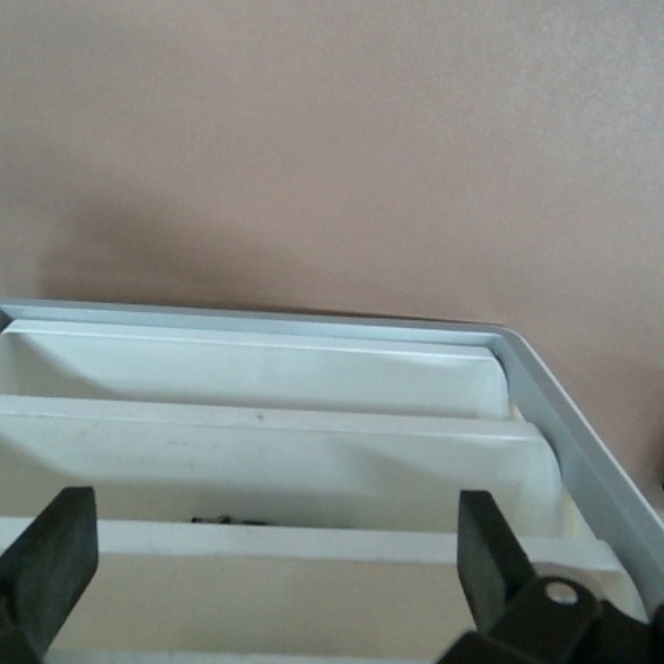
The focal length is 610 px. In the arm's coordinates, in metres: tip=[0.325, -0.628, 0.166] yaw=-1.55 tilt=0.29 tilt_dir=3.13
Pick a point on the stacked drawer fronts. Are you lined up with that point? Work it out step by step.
Stacked drawer fronts: at (251, 451)
Where the gripper would land: (299, 286)
Error right in the image ~ -0.019 m
Error up in the image ~ -0.041 m
Image right, in the arm's axes = (cos(yaw), sin(yaw)) = (cos(-1.55), sin(-1.55)) = (0.021, -1.000)
Image up, in the arm's axes = (-sin(yaw), cos(yaw)) = (1.000, 0.021)
Move = error right * image right + error up * image up = -0.019 * (0.021, -1.000) + (-0.041) * (1.000, 0.021) = (-0.041, 0.018) m
Target = tip + move = (0.325, -0.628) + (-0.041, 0.018) = (0.284, -0.610) m
Distance to move = sqrt((-0.041)**2 + 0.018**2) = 0.045 m
Lined up (within 0.02 m)? 0.045 >= 0.02, so no
